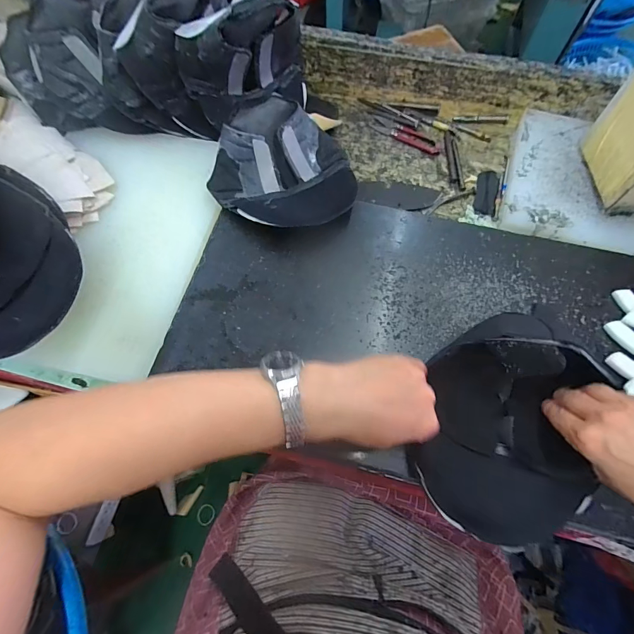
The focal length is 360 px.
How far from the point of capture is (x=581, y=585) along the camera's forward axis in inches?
33.05

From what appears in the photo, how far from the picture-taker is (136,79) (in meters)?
0.452

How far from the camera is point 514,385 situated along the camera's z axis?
365 mm

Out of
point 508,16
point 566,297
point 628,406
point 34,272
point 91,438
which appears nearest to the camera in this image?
point 91,438

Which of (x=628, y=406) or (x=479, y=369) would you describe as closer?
(x=628, y=406)

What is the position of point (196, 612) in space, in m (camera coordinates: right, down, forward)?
(-0.122, 0.297, 0.362)

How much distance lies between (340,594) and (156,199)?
0.489 meters

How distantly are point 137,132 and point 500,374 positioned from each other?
22.13 inches

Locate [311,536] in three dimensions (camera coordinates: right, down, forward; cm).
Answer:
(-0.7, 24.2, 39.6)

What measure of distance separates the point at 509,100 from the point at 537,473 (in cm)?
50.0

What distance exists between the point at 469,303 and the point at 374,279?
109 mm

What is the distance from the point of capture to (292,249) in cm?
43.3

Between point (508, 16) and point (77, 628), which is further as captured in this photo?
point (508, 16)

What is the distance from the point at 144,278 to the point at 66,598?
1.438ft

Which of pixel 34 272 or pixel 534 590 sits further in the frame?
pixel 534 590

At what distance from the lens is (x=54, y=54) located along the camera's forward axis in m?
0.467

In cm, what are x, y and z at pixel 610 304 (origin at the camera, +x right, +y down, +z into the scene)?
(32.2, -1.4, 39.5)

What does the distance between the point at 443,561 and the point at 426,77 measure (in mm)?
638

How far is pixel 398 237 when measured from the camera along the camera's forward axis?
432mm

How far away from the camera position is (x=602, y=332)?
1.263 feet

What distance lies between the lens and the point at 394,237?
0.432 m

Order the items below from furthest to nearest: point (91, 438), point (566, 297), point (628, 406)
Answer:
1. point (566, 297)
2. point (628, 406)
3. point (91, 438)

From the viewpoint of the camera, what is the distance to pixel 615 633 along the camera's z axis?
0.705 metres
